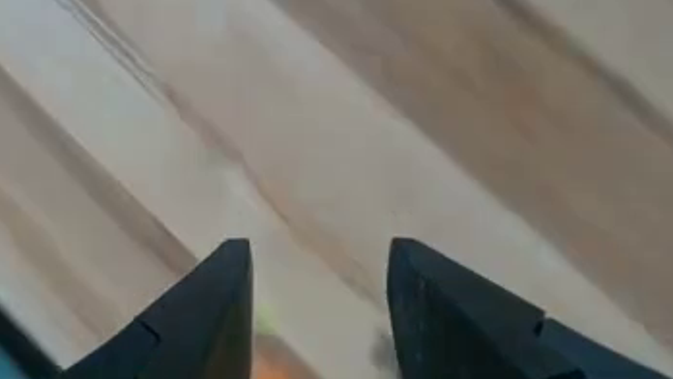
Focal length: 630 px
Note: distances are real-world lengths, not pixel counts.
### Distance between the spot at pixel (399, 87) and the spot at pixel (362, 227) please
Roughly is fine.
4 centimeters or so.

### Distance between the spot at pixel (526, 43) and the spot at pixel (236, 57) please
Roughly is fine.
8 centimeters or so.

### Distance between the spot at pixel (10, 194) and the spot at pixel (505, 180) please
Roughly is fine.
19 centimeters or so.

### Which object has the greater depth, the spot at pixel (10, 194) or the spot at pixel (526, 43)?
My answer is the spot at pixel (10, 194).

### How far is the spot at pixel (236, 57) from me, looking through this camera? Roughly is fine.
That's 19 centimeters.

